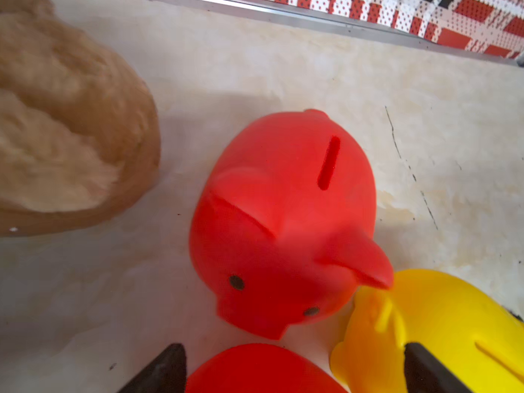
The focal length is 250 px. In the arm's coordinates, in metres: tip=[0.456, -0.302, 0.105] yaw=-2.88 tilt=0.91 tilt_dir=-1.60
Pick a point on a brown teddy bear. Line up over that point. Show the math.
Brown teddy bear: pixel (47, 141)
Where the gripper would land: (248, 342)
Offset right in the image ≈ -0.084 m
Offset up in the image ≈ 0.057 m
Image right, in the arm's axes = (cos(yaw), sin(yaw)) = (cos(-2.88), sin(-2.88)) = (-0.966, -0.259)
Image up, in the arm's axes = (-sin(yaw), cos(yaw)) = (0.259, -0.966)
Move = offset right · image right + offset up · image up = -0.084 · (-0.966, -0.259) + 0.057 · (0.259, -0.966) = (0.096, -0.033) m
New position = tip + move = (0.456, -0.302) + (0.096, -0.033) = (0.552, -0.335) m
Length of the move = √(0.096² + (-0.033)²) = 0.102 m
Lined up before moving (within 0.02 m)? 0.102 ≥ 0.02, so no
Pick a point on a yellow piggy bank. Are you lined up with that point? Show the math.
Yellow piggy bank: pixel (523, 365)
Where the gripper would land: (248, 342)
Offset right in the image ≈ 0.114 m
Offset up in the image ≈ -0.007 m
Image right, in the arm's axes = (cos(yaw), sin(yaw)) = (cos(-2.88), sin(-2.88)) = (-0.966, -0.259)
Image up, in the arm's axes = (-sin(yaw), cos(yaw)) = (0.259, -0.966)
Move = offset right · image right + offset up · image up = 0.114 · (-0.966, -0.259) + (-0.007) · (0.259, -0.966) = (-0.112, -0.023) m
New position = tip + move = (0.456, -0.302) + (-0.112, -0.023) = (0.344, -0.325) m
Length of the move = √((-0.112)² + (-0.023)²) = 0.114 m
Lined up (within 0.02 m)? 0.114 ≥ 0.02, so no
